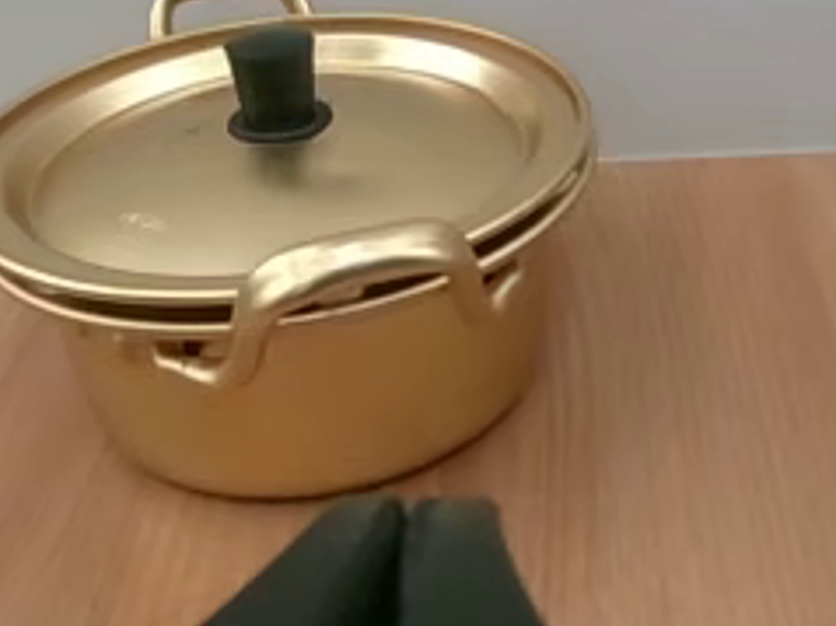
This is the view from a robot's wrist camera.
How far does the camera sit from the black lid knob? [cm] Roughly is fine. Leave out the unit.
35

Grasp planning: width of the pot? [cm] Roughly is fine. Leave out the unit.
16

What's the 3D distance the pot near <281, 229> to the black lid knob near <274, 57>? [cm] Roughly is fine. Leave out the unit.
6

